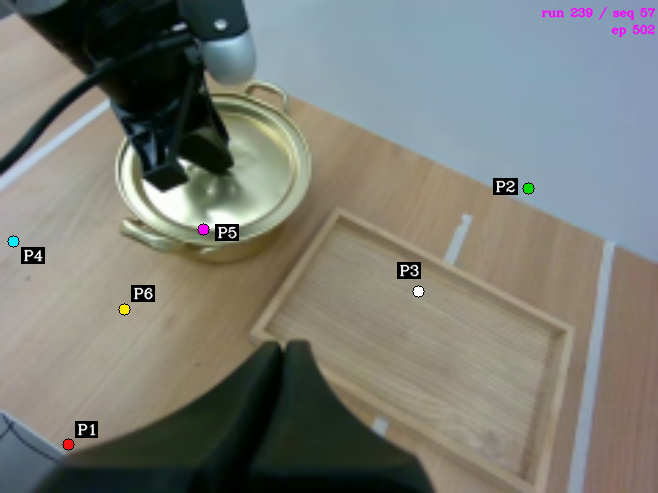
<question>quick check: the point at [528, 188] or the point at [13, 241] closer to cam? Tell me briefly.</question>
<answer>The point at [13, 241], by the look of it.</answer>
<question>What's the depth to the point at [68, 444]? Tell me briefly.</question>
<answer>Roughly 30.1 cm.</answer>
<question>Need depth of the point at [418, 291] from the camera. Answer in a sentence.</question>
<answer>The point at [418, 291] sits about 39.3 cm away.</answer>
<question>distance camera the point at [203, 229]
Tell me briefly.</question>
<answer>Roughly 32.5 cm from the viewpoint.</answer>
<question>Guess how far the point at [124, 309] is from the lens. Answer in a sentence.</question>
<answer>It's roughly 35.8 cm from the lens.</answer>
